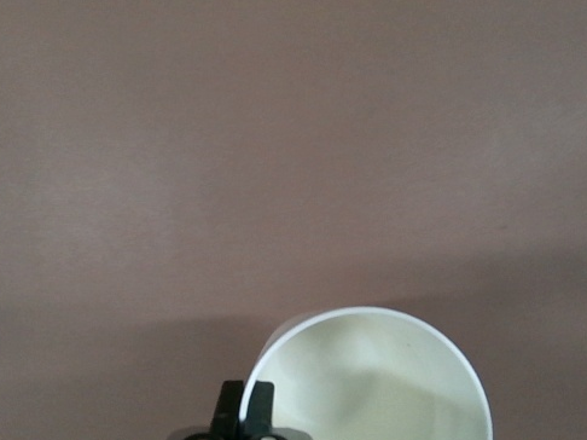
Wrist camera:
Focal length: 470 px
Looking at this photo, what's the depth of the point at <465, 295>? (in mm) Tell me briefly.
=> 287 millimetres or so.
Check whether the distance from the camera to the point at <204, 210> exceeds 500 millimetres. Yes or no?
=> no
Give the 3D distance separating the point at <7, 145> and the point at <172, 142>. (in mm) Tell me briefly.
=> About 104 millimetres, straight-line.
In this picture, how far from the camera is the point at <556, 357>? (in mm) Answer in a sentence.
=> It's about 286 millimetres away.
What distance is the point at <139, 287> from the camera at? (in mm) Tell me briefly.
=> 285 millimetres.
